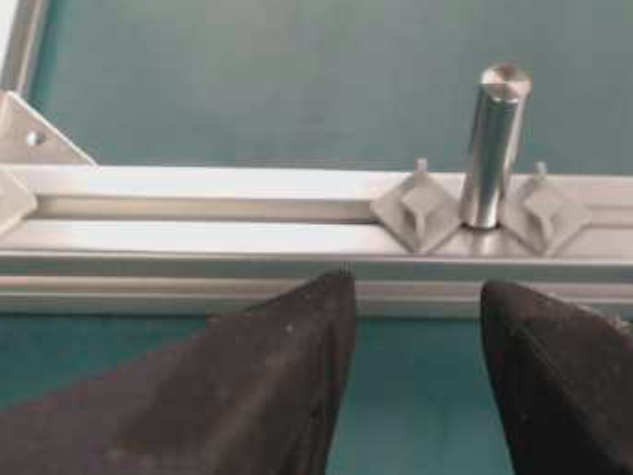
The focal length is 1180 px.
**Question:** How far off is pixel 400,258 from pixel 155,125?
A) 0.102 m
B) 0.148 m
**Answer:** A

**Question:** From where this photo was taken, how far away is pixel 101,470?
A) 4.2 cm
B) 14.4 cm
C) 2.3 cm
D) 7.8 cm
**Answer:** D

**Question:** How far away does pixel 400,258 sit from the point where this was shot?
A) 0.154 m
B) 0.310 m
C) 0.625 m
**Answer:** B

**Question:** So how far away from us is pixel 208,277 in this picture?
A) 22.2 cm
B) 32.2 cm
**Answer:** B

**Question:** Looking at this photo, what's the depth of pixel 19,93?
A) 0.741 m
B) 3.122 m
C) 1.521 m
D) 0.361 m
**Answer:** D

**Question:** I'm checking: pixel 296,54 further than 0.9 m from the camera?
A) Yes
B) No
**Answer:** B

